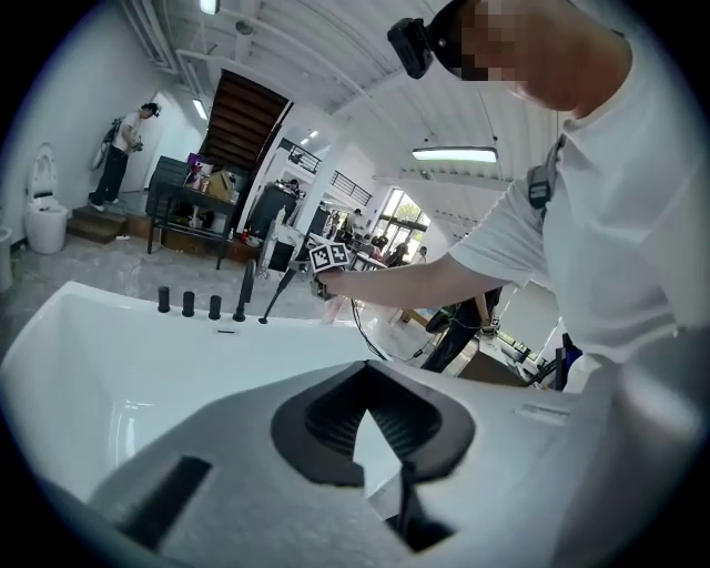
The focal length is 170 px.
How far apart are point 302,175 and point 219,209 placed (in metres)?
6.755

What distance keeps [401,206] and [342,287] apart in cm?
511.5

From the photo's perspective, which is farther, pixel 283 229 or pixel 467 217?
pixel 467 217

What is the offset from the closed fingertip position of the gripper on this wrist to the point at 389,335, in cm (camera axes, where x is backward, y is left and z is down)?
(-242.3, -48.2, 79.8)

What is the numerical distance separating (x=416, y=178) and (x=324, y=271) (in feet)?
11.967

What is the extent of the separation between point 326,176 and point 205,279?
233.8cm

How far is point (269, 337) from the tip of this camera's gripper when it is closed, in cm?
67.7

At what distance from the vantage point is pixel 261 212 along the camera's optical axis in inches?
94.88

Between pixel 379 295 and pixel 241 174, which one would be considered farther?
pixel 241 174

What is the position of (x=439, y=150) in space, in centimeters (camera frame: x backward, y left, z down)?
(-171.6, -105.0, -170.1)

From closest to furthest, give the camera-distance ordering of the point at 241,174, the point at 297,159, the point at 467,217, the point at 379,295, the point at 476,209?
1. the point at 379,295
2. the point at 241,174
3. the point at 476,209
4. the point at 467,217
5. the point at 297,159

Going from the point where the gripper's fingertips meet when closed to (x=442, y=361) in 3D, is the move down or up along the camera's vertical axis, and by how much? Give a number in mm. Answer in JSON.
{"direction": "down", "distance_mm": 724}

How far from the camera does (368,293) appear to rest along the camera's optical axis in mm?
406

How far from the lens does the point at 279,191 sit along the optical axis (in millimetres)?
2404

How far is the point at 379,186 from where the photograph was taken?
501.7 centimetres

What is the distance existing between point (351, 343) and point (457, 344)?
43.78 inches

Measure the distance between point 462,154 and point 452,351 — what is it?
7.354 feet

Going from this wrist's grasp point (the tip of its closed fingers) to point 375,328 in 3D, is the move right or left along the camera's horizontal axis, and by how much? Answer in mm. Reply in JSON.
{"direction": "right", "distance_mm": 252}

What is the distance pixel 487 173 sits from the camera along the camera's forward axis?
1943 mm

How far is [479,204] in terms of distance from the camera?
9.603ft

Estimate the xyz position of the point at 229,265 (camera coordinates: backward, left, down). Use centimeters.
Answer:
(-204.2, 185.0, -22.5)

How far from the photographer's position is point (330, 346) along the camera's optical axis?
2.506ft

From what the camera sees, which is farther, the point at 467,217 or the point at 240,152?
the point at 467,217

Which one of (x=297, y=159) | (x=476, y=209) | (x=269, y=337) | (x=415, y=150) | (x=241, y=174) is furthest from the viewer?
(x=297, y=159)

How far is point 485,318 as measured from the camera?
4.014 feet

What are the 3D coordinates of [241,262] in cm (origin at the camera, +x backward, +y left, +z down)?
(-232.4, 185.2, -30.2)

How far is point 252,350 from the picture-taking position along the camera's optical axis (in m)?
0.559
